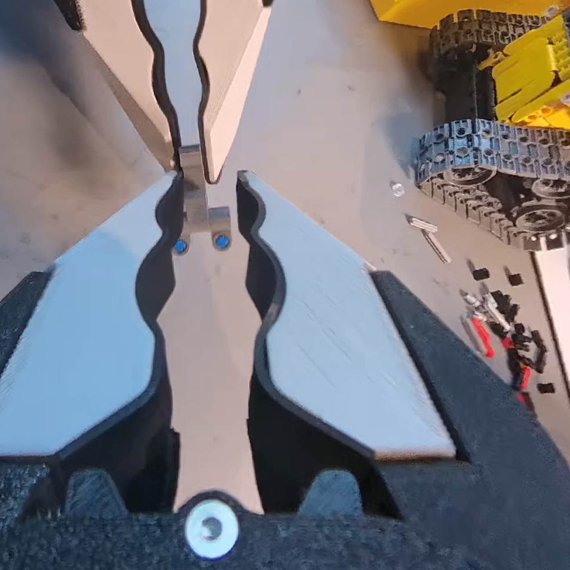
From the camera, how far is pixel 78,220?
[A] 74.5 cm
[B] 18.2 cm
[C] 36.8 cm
B
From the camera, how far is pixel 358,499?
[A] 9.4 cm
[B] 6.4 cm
B
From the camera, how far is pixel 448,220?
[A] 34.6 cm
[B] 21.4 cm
A
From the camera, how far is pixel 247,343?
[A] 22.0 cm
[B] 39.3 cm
A
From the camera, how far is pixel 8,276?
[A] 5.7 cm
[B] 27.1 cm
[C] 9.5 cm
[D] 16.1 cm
D
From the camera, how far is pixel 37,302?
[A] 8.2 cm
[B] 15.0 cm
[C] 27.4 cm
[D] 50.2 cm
A
